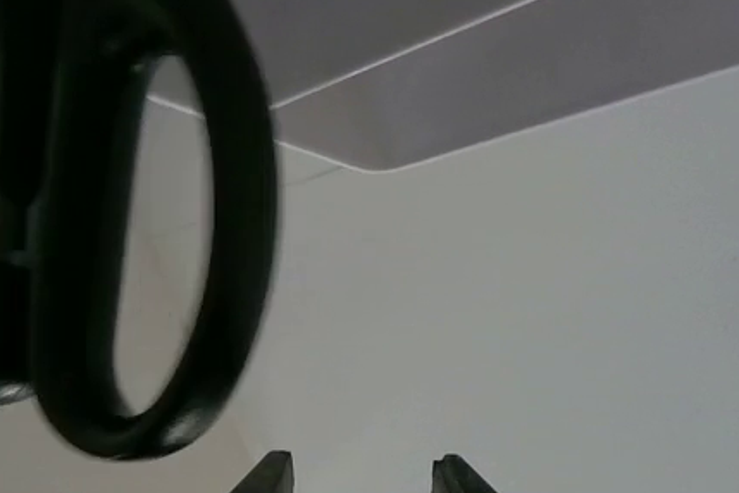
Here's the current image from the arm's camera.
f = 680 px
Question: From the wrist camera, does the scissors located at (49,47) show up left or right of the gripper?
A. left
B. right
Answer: A.

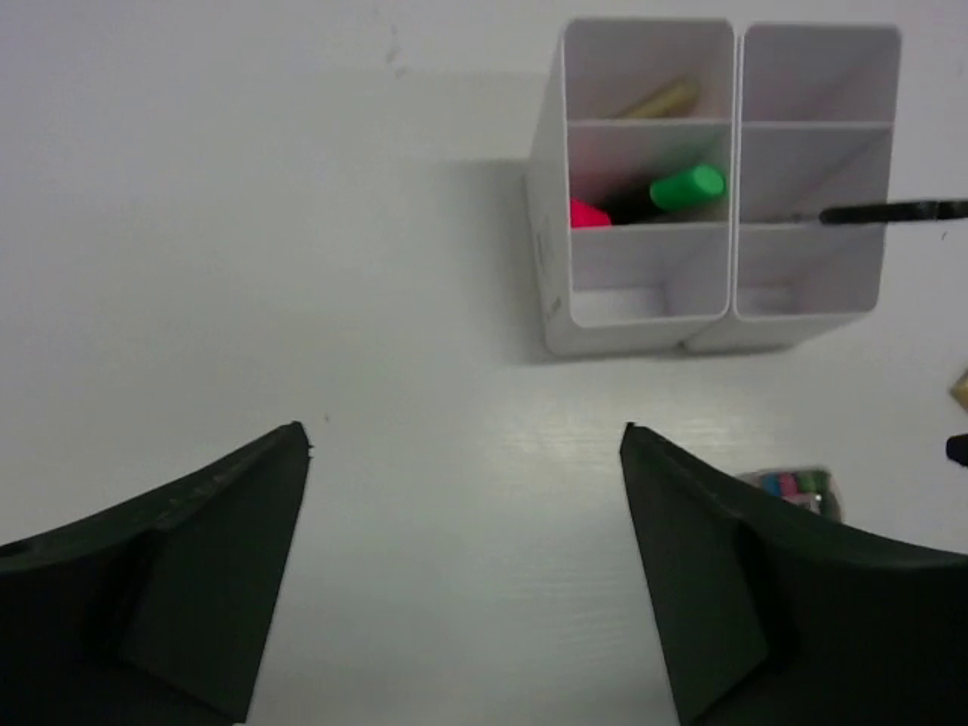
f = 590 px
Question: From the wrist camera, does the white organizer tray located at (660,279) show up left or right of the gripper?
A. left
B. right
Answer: B.

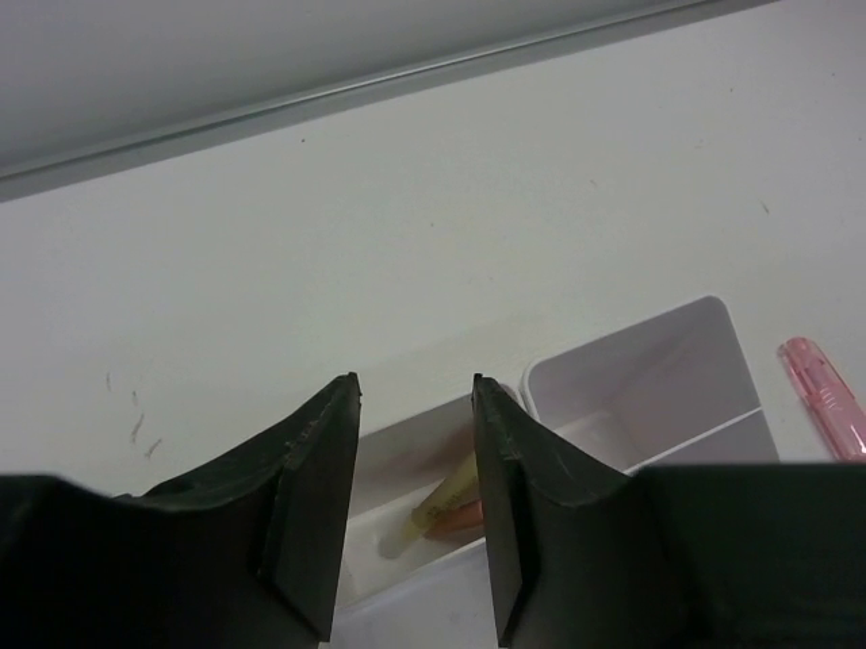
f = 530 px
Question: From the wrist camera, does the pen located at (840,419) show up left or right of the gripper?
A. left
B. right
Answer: B.

